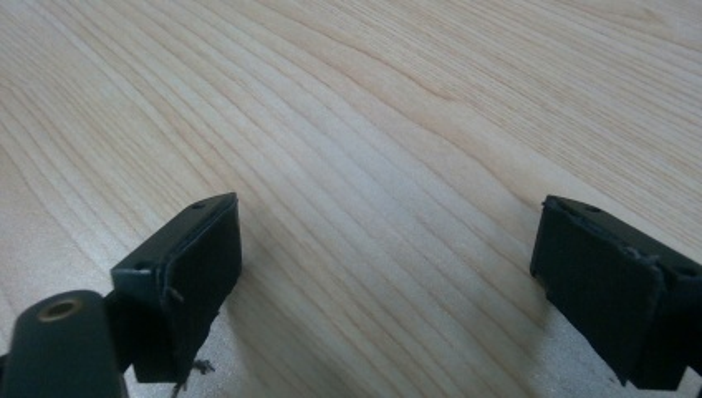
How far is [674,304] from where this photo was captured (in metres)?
0.06

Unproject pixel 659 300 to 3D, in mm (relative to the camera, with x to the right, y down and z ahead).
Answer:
(55, 18, 64)

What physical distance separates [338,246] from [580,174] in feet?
0.33

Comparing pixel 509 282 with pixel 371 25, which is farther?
pixel 371 25

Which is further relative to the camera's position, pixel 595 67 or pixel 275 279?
pixel 595 67

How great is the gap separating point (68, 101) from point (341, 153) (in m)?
0.13

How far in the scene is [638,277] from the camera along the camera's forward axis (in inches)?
2.64

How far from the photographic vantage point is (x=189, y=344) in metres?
0.07

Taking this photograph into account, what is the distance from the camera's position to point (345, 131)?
6.04 inches

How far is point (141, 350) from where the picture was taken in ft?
0.23

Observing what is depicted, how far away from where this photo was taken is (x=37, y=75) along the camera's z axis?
17.3 cm

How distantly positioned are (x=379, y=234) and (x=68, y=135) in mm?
144

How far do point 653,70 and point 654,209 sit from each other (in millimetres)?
73

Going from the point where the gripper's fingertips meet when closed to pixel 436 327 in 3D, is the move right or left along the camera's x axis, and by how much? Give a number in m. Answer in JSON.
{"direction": "right", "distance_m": 0.020}

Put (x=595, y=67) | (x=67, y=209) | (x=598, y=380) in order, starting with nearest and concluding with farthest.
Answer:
(x=598, y=380), (x=67, y=209), (x=595, y=67)

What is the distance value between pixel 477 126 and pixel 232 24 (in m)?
0.13

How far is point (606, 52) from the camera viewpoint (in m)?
0.17

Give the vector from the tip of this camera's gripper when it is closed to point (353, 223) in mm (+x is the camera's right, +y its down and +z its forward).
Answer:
(-8, 0, 24)

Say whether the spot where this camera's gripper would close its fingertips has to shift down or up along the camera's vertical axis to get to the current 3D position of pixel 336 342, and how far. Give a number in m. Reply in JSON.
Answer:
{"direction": "down", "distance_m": 0.039}

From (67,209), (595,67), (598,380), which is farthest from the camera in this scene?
(595,67)

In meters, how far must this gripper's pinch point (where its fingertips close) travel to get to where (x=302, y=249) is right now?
0.04

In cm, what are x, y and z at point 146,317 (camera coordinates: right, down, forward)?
(-3.8, 2.2, 6.7)

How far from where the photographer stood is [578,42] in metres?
0.17

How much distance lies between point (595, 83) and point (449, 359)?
0.14 metres

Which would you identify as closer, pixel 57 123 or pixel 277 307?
pixel 277 307

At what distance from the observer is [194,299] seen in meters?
0.08

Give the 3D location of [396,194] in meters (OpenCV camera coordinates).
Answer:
(0.018, -0.002, 0.141)
